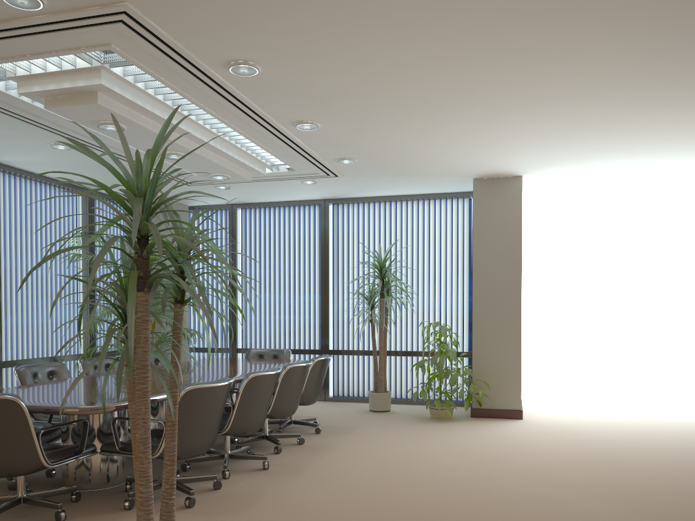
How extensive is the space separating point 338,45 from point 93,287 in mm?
2549

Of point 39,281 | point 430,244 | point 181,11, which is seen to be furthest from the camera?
point 430,244

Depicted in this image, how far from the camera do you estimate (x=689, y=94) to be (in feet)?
16.1

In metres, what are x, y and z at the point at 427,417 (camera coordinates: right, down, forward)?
(1.03, 2.00, 7.61)

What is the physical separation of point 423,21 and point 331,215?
225 inches

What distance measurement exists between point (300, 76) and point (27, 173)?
15.0 ft

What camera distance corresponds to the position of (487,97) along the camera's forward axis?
497cm

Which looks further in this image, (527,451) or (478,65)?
(527,451)

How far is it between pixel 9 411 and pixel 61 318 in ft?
15.8

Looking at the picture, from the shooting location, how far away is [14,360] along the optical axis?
23.2 feet

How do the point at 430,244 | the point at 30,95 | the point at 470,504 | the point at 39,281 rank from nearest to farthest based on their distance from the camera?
the point at 470,504, the point at 30,95, the point at 39,281, the point at 430,244

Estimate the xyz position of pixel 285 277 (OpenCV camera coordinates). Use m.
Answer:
(-0.96, 0.27, 9.50)

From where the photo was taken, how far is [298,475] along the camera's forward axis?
15.8 feet

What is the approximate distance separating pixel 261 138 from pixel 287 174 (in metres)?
1.53

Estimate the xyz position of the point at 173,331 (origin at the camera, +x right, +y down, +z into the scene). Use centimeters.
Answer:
(-66, 27, 230)

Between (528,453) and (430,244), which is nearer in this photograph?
(528,453)

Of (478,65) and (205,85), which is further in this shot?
(205,85)

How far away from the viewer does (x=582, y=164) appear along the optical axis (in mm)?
7129

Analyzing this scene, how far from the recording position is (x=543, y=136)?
6.02 m

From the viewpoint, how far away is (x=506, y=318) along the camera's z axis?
24.9 ft

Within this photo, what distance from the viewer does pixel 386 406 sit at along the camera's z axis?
315 inches

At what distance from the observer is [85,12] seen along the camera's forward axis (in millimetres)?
3591

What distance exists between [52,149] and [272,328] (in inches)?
163
